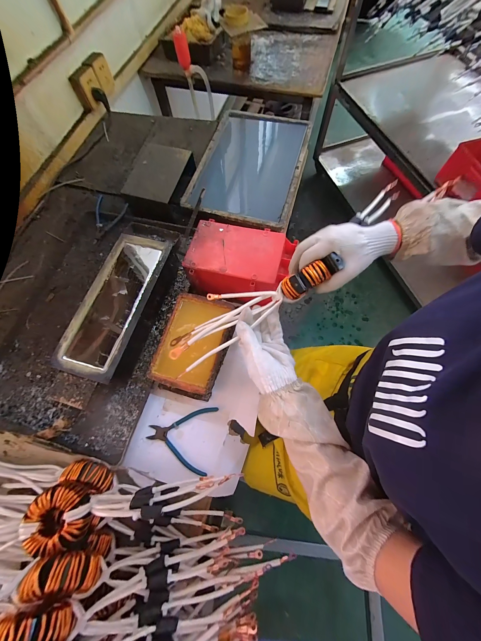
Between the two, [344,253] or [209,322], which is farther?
[209,322]

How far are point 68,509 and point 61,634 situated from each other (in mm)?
129

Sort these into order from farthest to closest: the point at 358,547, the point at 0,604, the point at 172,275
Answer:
the point at 172,275, the point at 0,604, the point at 358,547

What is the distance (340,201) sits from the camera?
1.799 meters

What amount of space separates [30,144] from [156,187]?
1.492 feet

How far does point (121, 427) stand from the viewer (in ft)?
1.584

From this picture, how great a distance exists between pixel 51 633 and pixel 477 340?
577 millimetres

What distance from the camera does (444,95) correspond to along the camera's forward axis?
1.205 m

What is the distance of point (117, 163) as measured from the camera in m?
0.794

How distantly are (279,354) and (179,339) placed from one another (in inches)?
7.86

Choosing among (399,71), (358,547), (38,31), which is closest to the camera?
(358,547)

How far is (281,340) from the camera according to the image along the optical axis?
396 millimetres

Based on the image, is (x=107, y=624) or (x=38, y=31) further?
(x=38, y=31)

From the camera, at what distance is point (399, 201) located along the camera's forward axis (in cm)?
136.5

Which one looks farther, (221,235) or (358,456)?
(221,235)

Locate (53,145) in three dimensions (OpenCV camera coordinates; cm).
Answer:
(-63.3, -59.2, 76.8)

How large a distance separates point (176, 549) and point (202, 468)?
0.122 meters

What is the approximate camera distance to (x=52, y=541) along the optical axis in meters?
0.335

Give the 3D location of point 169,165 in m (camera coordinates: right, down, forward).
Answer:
(-0.210, -0.457, 0.668)

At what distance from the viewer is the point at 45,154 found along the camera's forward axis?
748 mm

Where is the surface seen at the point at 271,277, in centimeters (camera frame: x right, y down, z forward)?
(6.5, -9.0, 47.2)

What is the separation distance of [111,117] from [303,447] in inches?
50.02

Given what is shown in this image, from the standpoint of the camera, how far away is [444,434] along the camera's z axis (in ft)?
0.592
